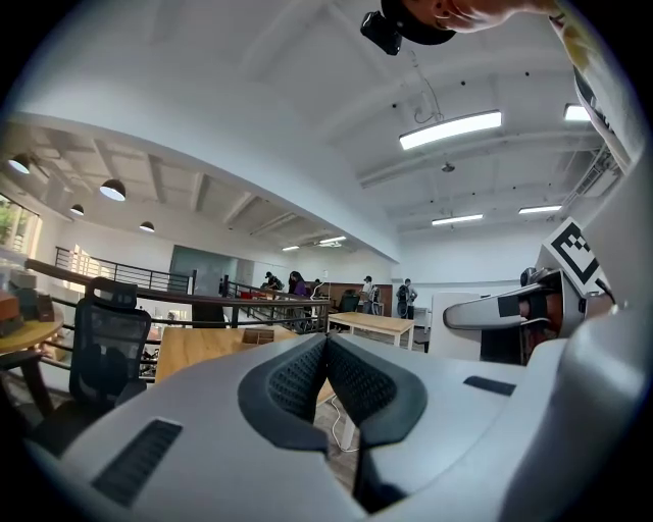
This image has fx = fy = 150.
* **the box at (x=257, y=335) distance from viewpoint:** 1.02 m.
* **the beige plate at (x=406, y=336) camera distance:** Not found.
